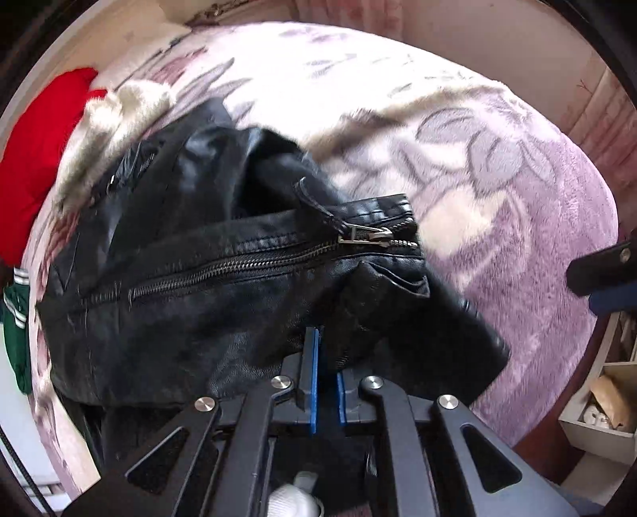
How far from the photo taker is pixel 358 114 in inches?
9.23

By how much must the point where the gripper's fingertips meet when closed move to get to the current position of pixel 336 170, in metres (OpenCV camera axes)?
(0.016, -0.120, 0.084)

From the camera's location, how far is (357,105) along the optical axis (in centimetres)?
24.0

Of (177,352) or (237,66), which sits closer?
(177,352)

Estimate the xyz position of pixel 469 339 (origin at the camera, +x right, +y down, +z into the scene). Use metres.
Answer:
(0.072, 0.036, 0.099)

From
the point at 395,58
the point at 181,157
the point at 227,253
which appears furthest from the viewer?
the point at 395,58

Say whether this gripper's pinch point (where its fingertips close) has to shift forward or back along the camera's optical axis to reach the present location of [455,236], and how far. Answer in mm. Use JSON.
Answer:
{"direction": "forward", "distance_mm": 48}

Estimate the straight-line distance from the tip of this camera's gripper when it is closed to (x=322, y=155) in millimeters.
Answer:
167

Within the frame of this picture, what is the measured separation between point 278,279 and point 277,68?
388mm

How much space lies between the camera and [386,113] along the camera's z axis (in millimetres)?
228

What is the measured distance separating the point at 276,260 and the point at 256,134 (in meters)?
0.117

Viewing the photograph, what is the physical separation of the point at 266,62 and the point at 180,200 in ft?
1.182

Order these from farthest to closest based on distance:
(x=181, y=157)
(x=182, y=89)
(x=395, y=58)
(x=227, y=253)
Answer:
(x=182, y=89) > (x=395, y=58) > (x=181, y=157) > (x=227, y=253)

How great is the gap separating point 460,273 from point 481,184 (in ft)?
0.307

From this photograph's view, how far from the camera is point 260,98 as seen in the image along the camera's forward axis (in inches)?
11.24

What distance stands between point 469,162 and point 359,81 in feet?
0.584

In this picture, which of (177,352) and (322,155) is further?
(322,155)

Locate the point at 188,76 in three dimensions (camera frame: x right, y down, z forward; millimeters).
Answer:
(-299, -432, 383)

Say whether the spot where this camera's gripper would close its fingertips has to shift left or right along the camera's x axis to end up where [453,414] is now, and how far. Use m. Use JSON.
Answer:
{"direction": "right", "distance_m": 0.038}

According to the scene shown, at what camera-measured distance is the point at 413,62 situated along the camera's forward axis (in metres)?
0.250

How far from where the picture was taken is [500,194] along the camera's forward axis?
6.98 inches

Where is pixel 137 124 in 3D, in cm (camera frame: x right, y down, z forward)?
(-30.2, -23.3, 27.5)

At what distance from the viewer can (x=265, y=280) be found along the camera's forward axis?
121 millimetres

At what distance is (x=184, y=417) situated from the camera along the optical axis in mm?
53

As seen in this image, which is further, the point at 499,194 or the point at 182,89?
the point at 182,89

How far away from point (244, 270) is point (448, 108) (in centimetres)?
27.8

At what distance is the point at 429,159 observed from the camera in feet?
0.670
